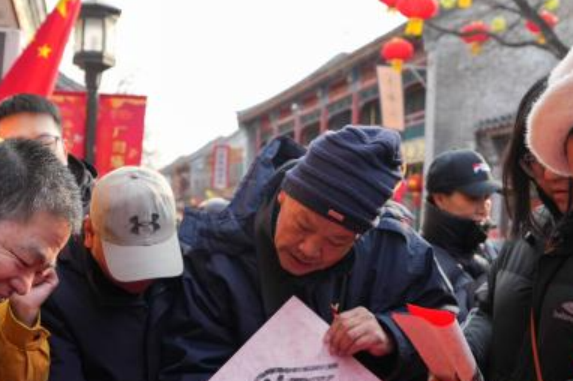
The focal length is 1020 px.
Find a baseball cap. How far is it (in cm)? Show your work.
Position in the image: (137, 224)
Endpoints: (119, 168), (152, 278)
Apparent size = sqrt((152 - 119)^2 + (278 - 168)^2) = 115 px
Real size ≈ 21.1 cm
Depth = focal length * real size / apparent size = 1020 * 21.1 / 115 = 187.1 cm
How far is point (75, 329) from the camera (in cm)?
198.0
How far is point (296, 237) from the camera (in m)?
1.96
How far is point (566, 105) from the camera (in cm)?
138.2
